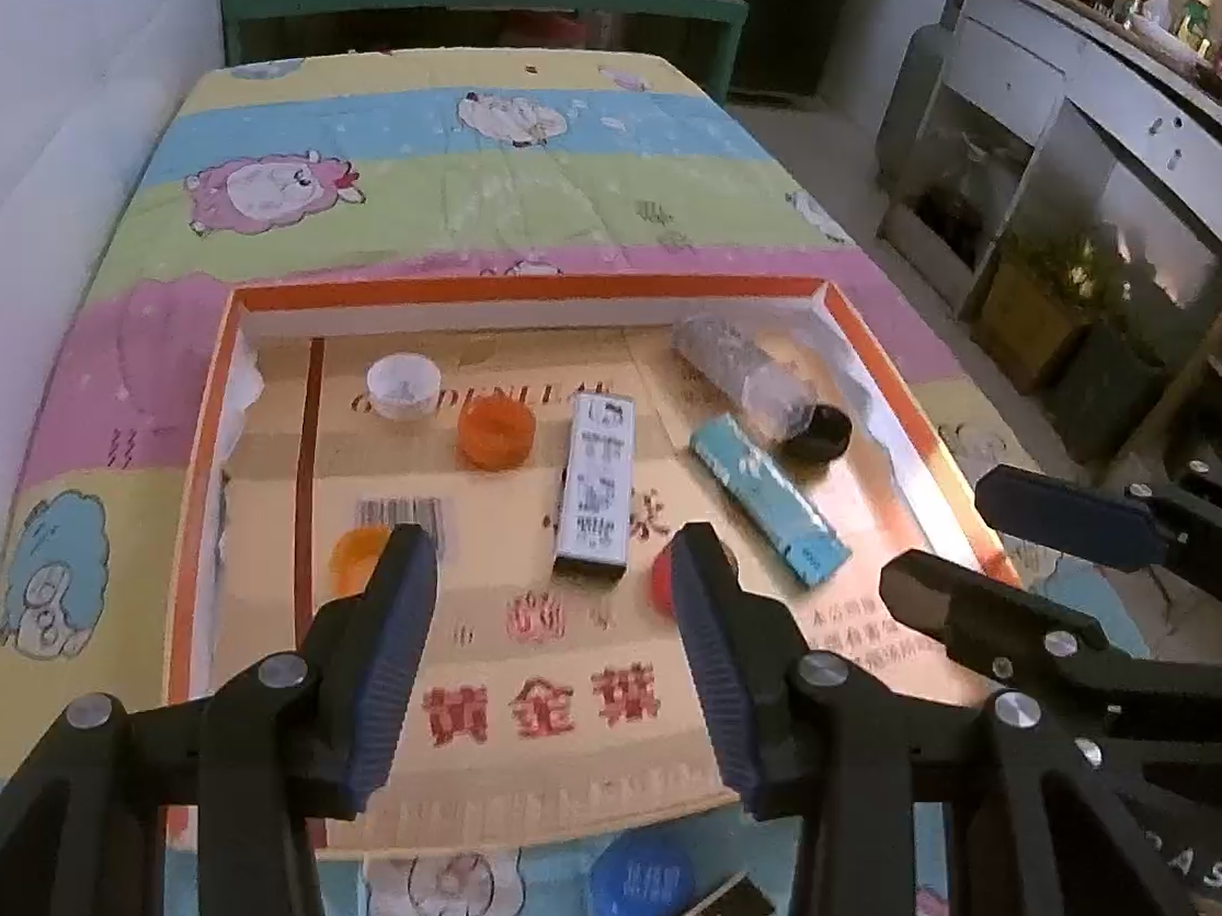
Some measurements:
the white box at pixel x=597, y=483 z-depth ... 0.244 m.
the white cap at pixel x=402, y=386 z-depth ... 0.272 m.
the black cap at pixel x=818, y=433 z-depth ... 0.278 m.
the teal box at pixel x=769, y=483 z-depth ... 0.256 m.
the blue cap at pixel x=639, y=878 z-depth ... 0.149 m.
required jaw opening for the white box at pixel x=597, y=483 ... 0.026 m.
